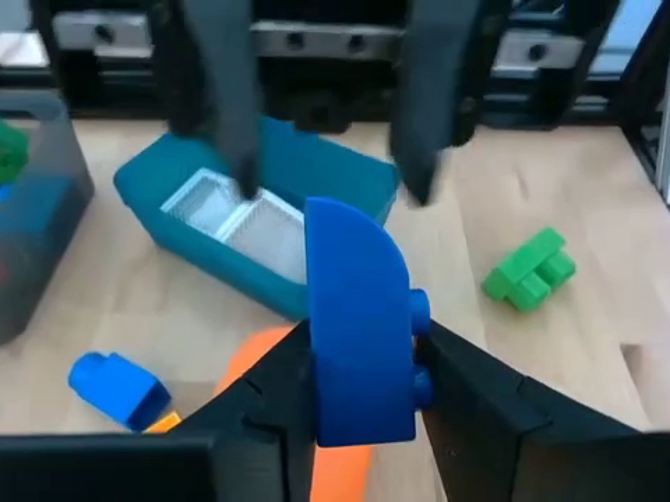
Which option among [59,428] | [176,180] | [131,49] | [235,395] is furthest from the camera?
[176,180]

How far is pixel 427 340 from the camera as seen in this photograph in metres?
0.09

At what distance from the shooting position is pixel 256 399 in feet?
0.22

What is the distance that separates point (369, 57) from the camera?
0.15 meters

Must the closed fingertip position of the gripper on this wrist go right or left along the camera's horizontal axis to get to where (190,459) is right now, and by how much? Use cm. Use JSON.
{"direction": "left", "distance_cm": 1.8}

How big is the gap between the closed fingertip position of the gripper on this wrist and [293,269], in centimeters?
22.2

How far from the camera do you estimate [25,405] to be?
0.29 m

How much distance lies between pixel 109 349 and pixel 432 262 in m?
0.25

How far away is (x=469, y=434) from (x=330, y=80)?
129 mm

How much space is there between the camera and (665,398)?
30.0cm

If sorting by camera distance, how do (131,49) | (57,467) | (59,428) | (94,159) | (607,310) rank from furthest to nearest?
(94,159)
(607,310)
(59,428)
(131,49)
(57,467)

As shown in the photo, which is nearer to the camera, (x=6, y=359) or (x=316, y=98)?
(x=316, y=98)

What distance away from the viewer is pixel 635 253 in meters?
0.37

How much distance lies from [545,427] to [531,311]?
30.5cm

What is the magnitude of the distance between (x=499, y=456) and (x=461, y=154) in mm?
415

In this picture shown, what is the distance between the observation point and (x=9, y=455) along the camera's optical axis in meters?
0.03

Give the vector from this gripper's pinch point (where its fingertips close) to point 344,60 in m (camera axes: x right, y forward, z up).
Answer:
(-0.004, 0.047, 0.086)

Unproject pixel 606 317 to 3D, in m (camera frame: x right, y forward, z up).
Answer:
(0.200, 0.337, -0.049)

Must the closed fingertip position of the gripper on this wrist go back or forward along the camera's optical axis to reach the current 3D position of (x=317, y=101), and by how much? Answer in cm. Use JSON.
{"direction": "forward", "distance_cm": 5.5}

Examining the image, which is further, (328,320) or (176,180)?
(176,180)

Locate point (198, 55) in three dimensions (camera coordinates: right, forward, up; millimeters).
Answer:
(-41, 135, 59)

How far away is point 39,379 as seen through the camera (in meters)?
0.30

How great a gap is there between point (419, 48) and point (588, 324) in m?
0.29

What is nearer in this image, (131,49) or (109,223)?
(131,49)

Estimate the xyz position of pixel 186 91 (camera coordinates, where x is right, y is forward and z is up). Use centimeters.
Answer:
(-4.7, 14.2, 5.1)

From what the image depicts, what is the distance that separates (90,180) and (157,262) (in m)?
0.11

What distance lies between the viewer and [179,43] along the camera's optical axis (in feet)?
0.43
